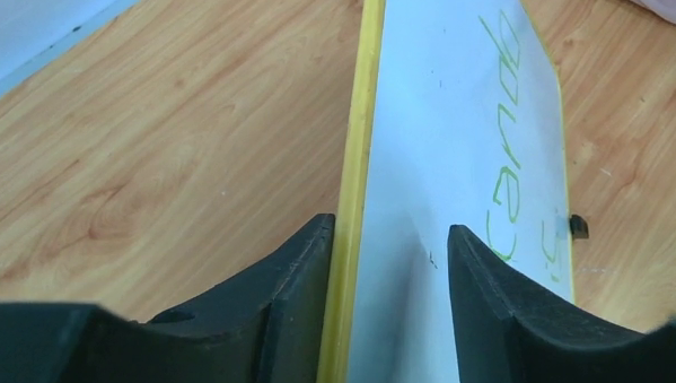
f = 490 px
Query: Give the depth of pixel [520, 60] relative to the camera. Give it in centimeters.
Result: I'd say 31.1 centimeters.
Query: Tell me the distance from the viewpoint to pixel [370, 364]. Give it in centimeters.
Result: Maybe 13.0 centimeters.
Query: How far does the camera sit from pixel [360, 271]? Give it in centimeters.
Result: Depth: 13.2 centimeters.
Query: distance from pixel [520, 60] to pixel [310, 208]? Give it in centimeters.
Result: About 19.5 centimeters apart.
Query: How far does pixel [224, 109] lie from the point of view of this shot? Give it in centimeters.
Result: Depth: 43.0 centimeters.
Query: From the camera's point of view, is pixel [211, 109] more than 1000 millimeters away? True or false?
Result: false
